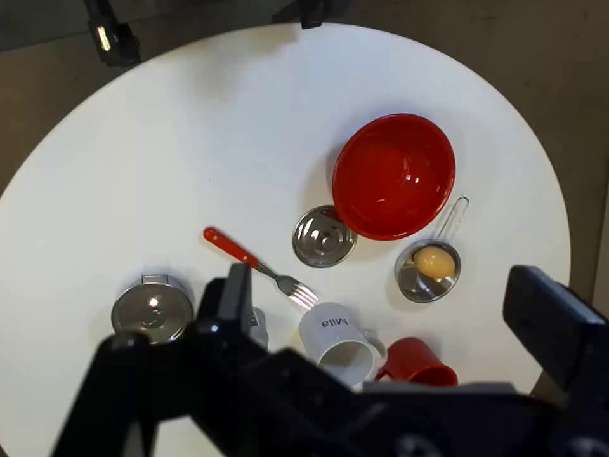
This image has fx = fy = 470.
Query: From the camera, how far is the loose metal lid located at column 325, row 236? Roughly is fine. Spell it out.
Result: sixty-four centimetres
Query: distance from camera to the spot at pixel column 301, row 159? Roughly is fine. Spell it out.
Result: sixty centimetres
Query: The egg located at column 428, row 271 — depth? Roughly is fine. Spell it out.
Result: sixty-eight centimetres
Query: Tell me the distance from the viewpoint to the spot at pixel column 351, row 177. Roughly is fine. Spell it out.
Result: sixty centimetres
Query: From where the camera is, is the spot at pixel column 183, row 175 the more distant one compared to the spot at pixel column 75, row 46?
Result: no
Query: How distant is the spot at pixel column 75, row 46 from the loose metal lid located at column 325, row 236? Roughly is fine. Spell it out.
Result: ninety-five centimetres
